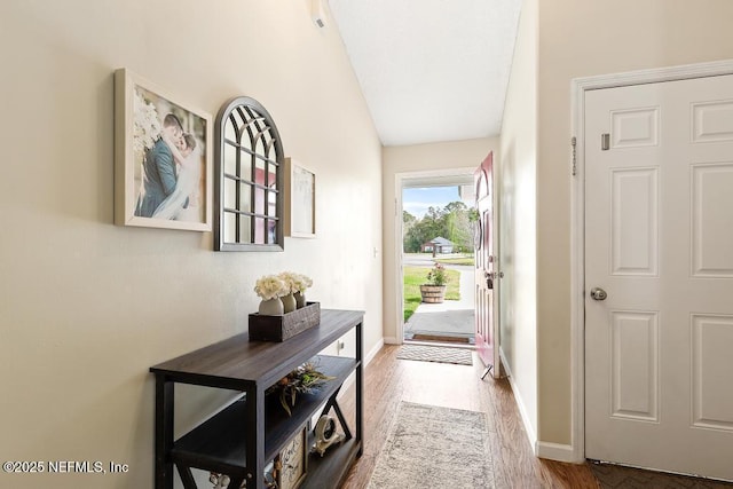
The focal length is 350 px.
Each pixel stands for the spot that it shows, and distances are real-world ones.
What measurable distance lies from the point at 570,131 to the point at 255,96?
1.66 metres

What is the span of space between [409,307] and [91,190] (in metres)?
5.31

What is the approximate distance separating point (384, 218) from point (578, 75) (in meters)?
2.52

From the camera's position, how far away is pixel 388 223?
4.11m

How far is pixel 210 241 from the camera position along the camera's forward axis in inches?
53.4

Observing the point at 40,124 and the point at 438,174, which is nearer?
the point at 40,124

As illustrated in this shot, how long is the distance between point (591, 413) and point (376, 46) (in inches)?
116

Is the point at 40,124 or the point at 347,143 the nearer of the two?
the point at 40,124

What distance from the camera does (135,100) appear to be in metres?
1.02

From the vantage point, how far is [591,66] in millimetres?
1854

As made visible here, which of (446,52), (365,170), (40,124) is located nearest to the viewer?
(40,124)

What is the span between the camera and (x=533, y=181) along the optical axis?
6.71 feet

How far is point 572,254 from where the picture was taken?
1.88 meters

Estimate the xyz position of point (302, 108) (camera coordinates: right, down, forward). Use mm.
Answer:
(-396, -848, 2152)

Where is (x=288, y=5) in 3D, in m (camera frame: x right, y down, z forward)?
(-0.45, -1.37, 1.98)

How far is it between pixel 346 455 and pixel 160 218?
1483mm

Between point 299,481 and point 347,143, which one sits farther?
point 347,143

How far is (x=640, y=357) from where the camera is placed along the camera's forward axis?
5.95ft

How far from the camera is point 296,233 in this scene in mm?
2012

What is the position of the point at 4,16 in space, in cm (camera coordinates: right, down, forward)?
(-78, -49, 75)

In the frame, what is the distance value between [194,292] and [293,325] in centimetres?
42

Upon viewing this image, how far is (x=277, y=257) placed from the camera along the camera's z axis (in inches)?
73.3

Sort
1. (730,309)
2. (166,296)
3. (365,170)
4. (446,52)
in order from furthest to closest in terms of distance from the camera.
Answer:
1. (365,170)
2. (446,52)
3. (730,309)
4. (166,296)
